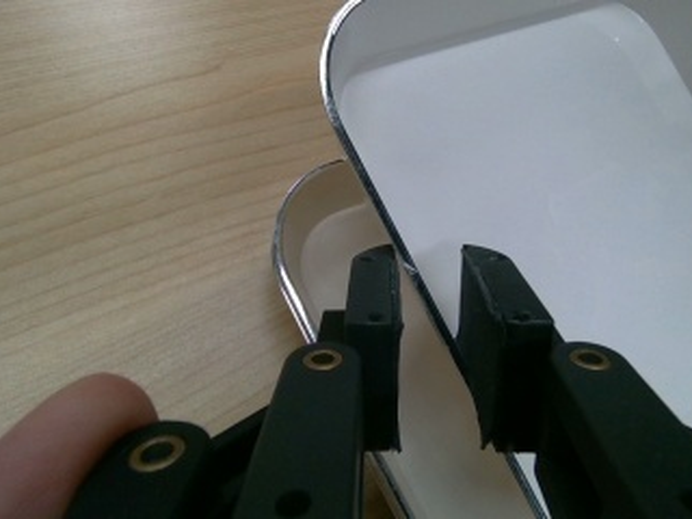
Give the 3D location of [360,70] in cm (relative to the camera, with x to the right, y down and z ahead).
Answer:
(0.4, -5.3, 13.2)

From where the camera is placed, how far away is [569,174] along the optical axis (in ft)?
0.500

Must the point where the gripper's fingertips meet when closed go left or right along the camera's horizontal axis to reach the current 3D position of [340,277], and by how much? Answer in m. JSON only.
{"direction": "left", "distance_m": 0.021}

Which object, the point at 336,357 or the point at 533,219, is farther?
the point at 533,219

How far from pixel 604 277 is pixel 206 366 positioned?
0.125 m

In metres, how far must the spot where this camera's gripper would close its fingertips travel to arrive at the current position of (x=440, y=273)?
0.009

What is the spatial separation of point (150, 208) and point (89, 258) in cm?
2.3

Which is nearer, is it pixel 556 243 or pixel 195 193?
pixel 556 243

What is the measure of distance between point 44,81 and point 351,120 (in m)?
0.116

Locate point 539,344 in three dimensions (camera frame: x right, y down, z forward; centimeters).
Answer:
(3.0, 1.3, 7.1)

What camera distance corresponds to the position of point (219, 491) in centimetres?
6.2

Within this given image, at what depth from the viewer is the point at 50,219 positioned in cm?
14.8

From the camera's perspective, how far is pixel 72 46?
178mm

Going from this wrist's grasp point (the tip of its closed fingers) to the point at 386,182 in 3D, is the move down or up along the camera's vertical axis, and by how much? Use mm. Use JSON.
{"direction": "up", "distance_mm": 27}

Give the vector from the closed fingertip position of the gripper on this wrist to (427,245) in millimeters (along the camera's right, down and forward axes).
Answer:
(1, -11, 8)

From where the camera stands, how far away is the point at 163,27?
192 mm

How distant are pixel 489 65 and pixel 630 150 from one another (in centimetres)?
6.0

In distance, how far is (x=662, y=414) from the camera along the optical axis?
0.176ft

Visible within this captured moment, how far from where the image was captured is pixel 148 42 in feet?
0.613

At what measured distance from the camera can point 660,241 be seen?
0.155 m

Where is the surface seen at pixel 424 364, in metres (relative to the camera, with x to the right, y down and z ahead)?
(0.019, 0.025, 0.113)

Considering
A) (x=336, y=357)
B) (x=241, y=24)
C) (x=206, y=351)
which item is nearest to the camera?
(x=336, y=357)

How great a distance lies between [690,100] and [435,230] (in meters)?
0.130

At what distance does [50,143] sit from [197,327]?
0.079 m

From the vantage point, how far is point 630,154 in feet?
0.524

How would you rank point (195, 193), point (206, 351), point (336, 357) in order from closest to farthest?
point (336, 357)
point (206, 351)
point (195, 193)

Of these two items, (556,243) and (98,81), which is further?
(98,81)
